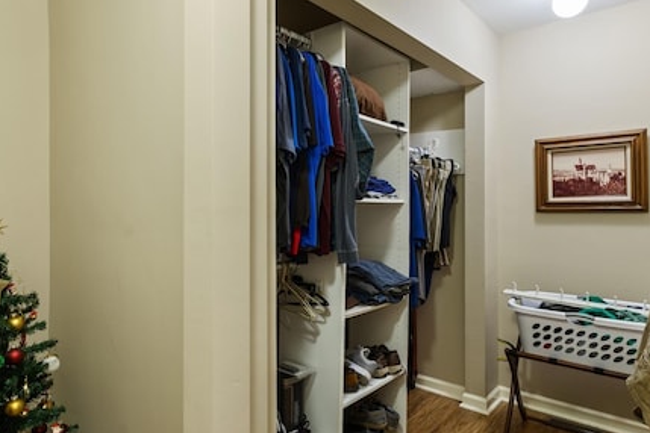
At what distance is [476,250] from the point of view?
2.79 meters

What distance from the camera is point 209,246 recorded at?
106cm

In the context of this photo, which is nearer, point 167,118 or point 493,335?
point 167,118

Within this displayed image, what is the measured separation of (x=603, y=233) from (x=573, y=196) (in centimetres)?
27

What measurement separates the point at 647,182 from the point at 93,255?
2.86 meters

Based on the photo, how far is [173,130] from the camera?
3.83 ft

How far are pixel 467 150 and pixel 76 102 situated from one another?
2.29m

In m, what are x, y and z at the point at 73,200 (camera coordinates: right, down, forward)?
(-1.04, -0.07, 1.62)

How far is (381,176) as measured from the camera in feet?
8.00

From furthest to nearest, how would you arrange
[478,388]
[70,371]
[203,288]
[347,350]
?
[478,388] → [347,350] → [70,371] → [203,288]

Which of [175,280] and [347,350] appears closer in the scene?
[175,280]

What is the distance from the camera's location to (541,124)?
278 cm

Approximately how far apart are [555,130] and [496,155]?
0.36 metres

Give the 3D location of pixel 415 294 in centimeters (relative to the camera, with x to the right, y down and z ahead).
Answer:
(55, 48, 269)

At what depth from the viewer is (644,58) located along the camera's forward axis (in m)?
2.49

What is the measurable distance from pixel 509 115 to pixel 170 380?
266cm

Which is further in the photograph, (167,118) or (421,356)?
(421,356)

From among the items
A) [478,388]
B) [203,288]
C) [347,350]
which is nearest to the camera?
[203,288]

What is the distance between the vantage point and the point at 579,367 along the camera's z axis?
2.24 m

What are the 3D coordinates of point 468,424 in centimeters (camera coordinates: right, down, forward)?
(84, 124, 262)

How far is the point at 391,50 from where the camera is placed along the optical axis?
2.22m

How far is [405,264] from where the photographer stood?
7.74 feet

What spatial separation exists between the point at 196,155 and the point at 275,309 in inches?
20.7
